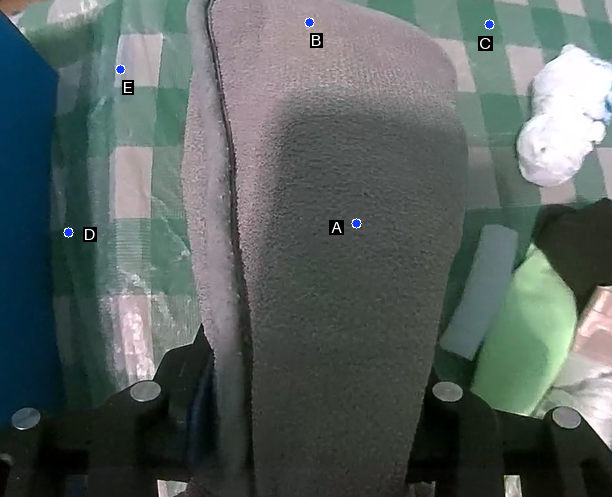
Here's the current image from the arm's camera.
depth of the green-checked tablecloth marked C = 21.6 cm
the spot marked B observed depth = 12.0 cm
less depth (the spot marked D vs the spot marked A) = The spot marked A
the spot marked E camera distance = 18.6 cm
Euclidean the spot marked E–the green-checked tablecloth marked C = 22.5 cm
